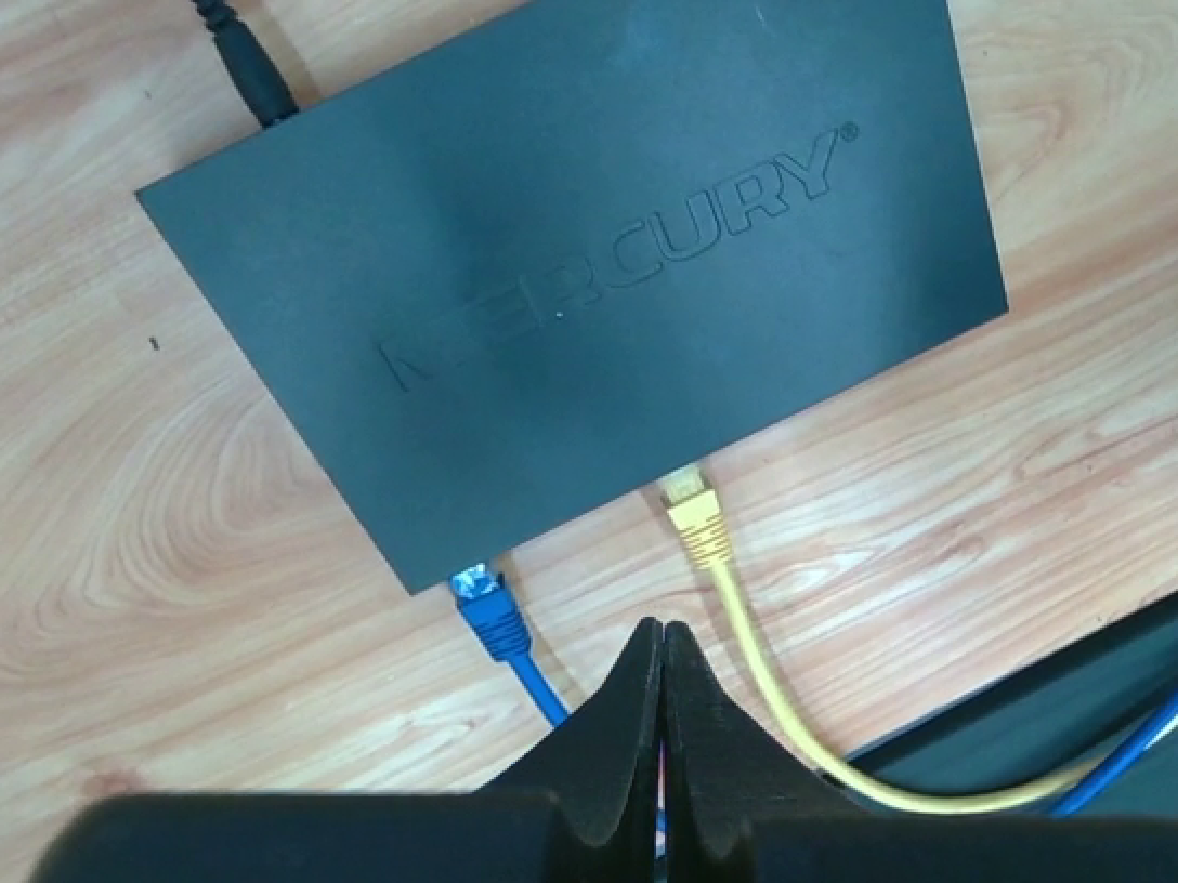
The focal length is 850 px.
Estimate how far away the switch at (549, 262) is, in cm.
17.6
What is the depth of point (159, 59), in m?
0.165
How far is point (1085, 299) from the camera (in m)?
0.231
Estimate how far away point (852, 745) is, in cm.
28.9
